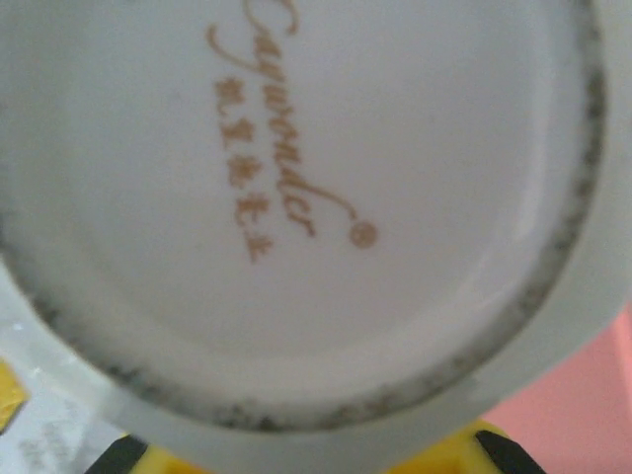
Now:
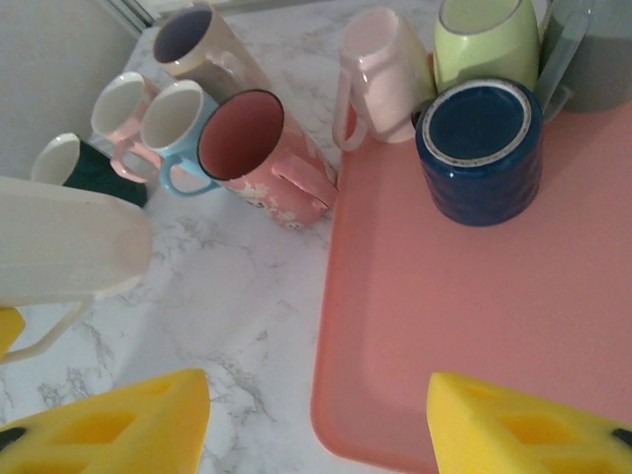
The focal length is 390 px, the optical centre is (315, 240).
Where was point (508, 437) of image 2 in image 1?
on the gripper
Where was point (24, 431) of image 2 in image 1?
on the gripper
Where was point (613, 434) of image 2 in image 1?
on the gripper
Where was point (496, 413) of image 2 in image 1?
on the gripper
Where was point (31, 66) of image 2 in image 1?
out of view
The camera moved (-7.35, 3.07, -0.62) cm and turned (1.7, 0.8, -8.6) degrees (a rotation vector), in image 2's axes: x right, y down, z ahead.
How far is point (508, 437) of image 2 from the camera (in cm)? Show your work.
Match in image 1: it moves with the camera, so can't triangulate
Depth by eye ≈ 6.1 cm
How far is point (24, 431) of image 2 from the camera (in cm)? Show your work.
Match in image 1: it moves with the camera, so can't triangulate
Depth by eye ≈ 6.3 cm
